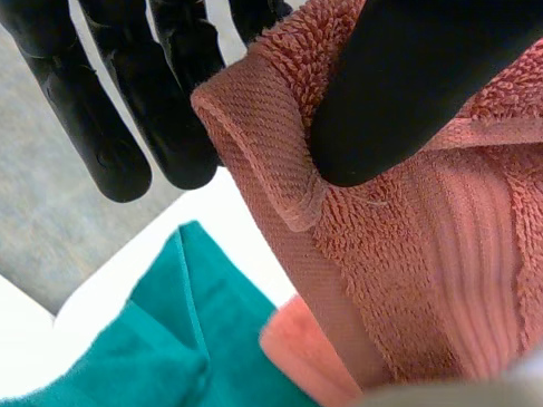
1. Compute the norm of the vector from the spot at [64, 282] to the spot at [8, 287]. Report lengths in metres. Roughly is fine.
roughly 0.08 metres
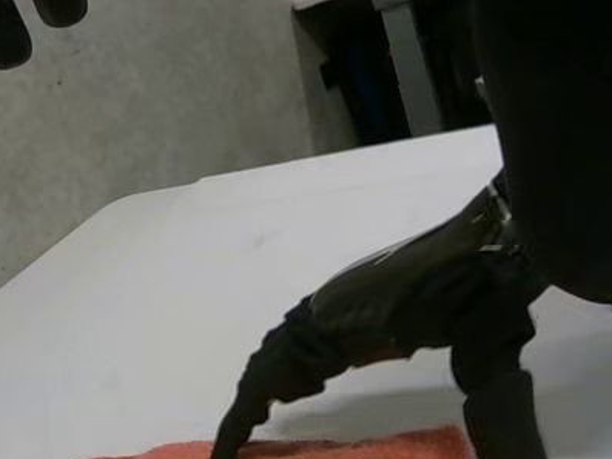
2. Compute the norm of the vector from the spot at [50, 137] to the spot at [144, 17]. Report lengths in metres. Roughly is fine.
roughly 0.36 metres
